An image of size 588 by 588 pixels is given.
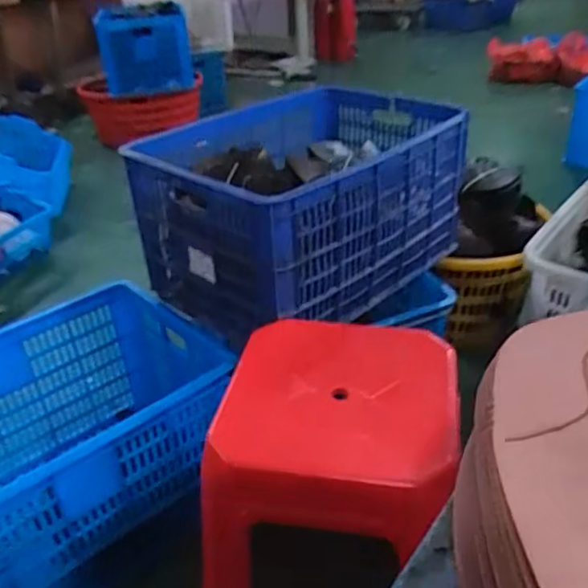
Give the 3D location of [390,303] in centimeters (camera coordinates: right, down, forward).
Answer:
(19.4, 1.9, 121.8)

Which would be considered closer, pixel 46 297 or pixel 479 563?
pixel 479 563

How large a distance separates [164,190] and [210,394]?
36.3cm

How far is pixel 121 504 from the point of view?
104.3 cm

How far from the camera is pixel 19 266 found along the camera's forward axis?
81.15 inches

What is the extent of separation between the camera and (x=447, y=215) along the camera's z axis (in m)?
1.33

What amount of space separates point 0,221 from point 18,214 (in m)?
0.12

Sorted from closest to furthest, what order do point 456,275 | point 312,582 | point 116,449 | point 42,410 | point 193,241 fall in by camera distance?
1. point 312,582
2. point 116,449
3. point 193,241
4. point 42,410
5. point 456,275

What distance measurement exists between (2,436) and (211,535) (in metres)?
0.74

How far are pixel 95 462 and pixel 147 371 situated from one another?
411mm

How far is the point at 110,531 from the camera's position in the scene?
105.5 centimetres

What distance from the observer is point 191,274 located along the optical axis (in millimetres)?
1096

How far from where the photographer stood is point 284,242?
945 millimetres

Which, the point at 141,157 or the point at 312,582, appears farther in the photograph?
the point at 141,157

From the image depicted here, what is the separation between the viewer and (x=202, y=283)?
1.09 m

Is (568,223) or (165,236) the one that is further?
(568,223)

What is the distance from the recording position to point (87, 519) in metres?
1.00

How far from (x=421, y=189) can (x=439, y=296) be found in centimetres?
22.1

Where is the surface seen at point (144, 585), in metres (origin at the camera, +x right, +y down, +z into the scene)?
(-0.286, 0.561, 1.166)

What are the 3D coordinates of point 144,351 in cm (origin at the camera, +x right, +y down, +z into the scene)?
(-32.7, 12.6, 133.5)

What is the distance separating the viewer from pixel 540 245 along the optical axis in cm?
145.4

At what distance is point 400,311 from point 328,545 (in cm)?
63.6

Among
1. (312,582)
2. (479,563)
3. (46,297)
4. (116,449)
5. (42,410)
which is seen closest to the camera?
(479,563)
